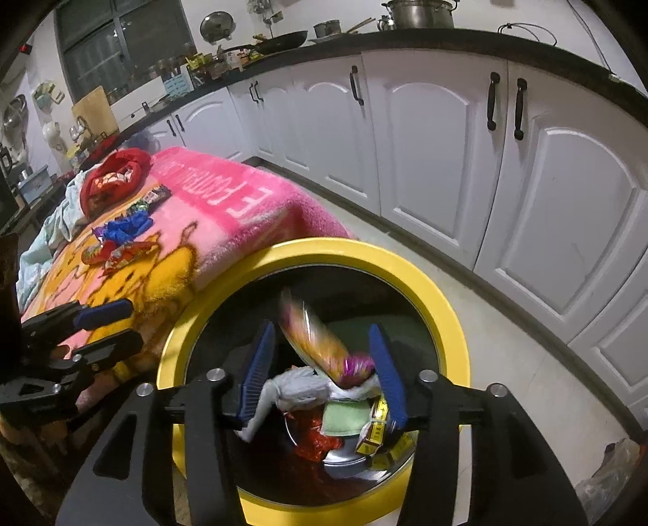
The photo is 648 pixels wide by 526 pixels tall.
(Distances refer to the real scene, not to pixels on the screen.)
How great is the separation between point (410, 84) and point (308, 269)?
1.689 ft

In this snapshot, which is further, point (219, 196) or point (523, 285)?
point (523, 285)

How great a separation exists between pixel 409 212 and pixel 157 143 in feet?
4.942

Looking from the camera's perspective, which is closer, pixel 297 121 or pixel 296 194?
pixel 296 194

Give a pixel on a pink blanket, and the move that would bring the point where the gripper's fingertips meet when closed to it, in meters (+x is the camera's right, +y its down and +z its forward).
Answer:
[227,211], offset (-0.105, -0.097, 0.125)

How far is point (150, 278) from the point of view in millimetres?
207

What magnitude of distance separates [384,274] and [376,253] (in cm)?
2.2

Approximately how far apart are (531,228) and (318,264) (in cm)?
49.6

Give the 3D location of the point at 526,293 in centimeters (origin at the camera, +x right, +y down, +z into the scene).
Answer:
(54.2, 7.4, 49.0)

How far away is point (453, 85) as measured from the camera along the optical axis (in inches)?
14.10

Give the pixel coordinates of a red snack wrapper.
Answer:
(126, 253)

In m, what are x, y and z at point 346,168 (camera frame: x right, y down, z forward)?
(0.094, -0.373, 0.894)

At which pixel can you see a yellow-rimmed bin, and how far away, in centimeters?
[446,312], 17.6 centimeters

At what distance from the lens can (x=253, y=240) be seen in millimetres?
252

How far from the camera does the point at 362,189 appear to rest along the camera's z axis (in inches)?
35.48

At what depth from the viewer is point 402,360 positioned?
0.277 ft

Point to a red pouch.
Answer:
(114,182)

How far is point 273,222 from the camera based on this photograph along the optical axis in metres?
0.259

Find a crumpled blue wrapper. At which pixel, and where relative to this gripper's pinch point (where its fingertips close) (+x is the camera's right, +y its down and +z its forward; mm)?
[126, 227], offset (-281, -92, 142)

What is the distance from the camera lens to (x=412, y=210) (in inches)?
29.20

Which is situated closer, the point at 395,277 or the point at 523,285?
the point at 395,277

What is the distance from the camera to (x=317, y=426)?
32.2 cm
